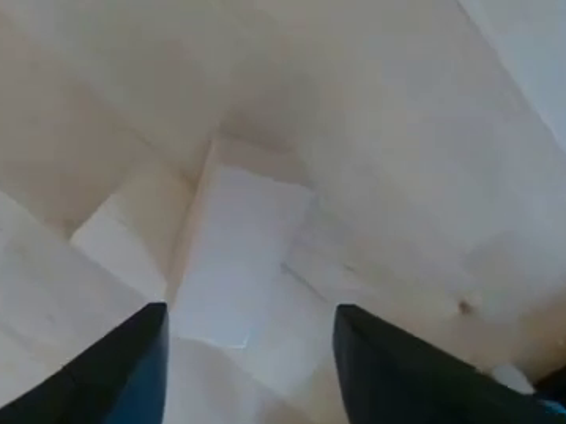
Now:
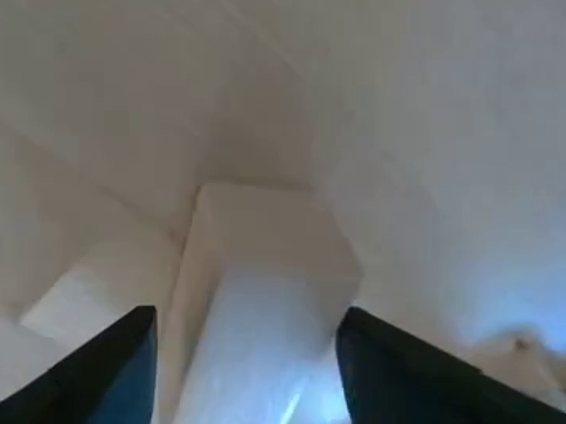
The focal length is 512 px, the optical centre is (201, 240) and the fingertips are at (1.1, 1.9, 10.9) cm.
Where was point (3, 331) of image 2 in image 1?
[57, 247]
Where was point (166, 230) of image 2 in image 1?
[179, 170]
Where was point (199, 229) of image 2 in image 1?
[208, 177]
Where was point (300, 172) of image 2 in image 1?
[287, 135]
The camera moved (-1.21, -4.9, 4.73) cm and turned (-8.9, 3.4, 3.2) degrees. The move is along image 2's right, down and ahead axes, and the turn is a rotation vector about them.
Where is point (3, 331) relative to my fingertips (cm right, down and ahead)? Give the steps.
Match in image 1: (57, 247)
Lens distortion: small
Corrected for the turn = (57, 247) rotated by (8.9, -3.4, -3.2) degrees = (21, 176)
Shift in y = 176 - 331 = -155 px
Pixels from centre = 176 - 240 = -64 px
Depth = (focal length * move down - pixels from centre * move ahead) / shift = (512 * (-4.9) - (-64) * 4.73) / (-155) = (-2508.8 - (-302.72)) / (-155) = -2206.08 / (-155) = 14.2 cm
Right of the camera = (x - centre x) * depth / focal length = (3 - 201) * 14.2 / 512 = -5.5 cm
Down from the camera = (y - centre y) * depth / focal length = (331 - 240) * 14.2 / 512 = 2.5 cm
From the fingertips = (right, down, depth) - fingertips = (-5.5, 2.5, 14.2) - (1.1, 1.9, 10.9) = (-6.6, 0.6, 3.3) cm
Is that point where the fingertips would close? no
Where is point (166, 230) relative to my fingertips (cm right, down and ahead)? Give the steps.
Match in image 1: (179, 170)
Lens distortion: small
Corrected for the turn = (179, 170) rotated by (8.9, -3.4, -3.2) degrees = (141, 88)
Shift in y = 88 - 230 = -142 px
Pixels from centre = 88 - 240 = -152 px
Depth = (focal length * move down - pixels from centre * move ahead) / shift = (512 * (-4.9) - (-152) * 4.73) / (-142) = (-2508.8 - (-718.96)) / (-142) = -1789.84 / (-142) = 12.6 cm
Right of the camera = (x - centre x) * depth / focal length = (166 - 201) * 12.6 / 512 = -0.9 cm
Down from the camera = (y - centre y) * depth / focal length = (230 - 240) * 12.6 / 512 = -0.2 cm
From the fingertips = (right, down, depth) - fingertips = (-0.9, -0.2, 12.6) - (1.1, 1.9, 10.9) = (-2.0, -2.1, 1.7) cm
Is that point where the fingertips would close? no
